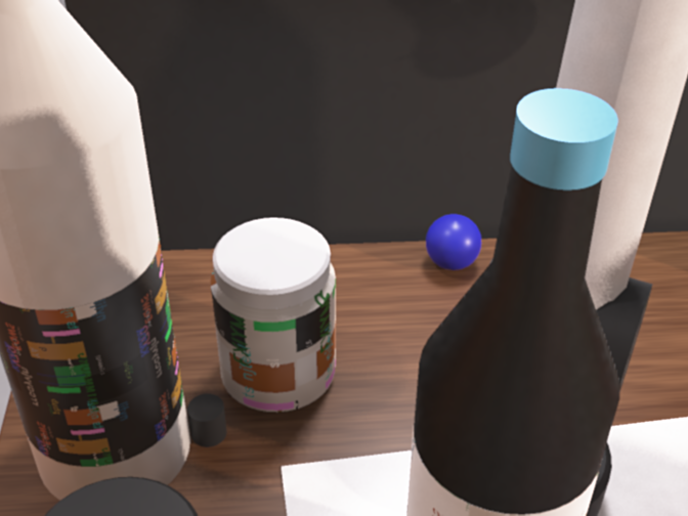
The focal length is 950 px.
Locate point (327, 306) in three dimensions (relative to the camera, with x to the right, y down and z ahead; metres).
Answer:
(-0.010, 0.028, 0.545)

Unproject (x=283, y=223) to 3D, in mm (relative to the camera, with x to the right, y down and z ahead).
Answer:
(-36, -20, 561)

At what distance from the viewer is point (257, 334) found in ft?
1.752

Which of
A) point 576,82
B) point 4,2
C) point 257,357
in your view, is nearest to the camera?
point 4,2

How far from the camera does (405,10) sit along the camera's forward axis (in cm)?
85.6

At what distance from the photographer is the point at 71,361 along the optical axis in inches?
17.77

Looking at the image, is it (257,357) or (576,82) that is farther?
(257,357)

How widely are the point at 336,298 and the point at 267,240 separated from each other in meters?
0.125

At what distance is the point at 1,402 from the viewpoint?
1794 mm

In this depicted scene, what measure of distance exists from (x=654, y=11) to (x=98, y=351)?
0.946ft

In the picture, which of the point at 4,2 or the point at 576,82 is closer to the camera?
the point at 4,2

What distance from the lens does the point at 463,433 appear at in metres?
0.336

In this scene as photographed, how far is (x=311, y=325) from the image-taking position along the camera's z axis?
1.772ft

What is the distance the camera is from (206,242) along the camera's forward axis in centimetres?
101.7

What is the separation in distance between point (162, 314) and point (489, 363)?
8.28 inches

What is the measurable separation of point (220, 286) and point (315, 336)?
0.063m

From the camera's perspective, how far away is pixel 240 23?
2.802 ft

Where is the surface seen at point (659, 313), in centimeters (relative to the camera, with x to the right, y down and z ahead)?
(21.9, 3.9, 65.2)

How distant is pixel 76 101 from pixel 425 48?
548mm

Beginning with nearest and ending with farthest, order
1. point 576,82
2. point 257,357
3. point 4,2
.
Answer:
point 4,2 < point 576,82 < point 257,357

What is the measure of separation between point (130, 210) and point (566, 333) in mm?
205

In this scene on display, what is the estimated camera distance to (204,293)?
2.183ft
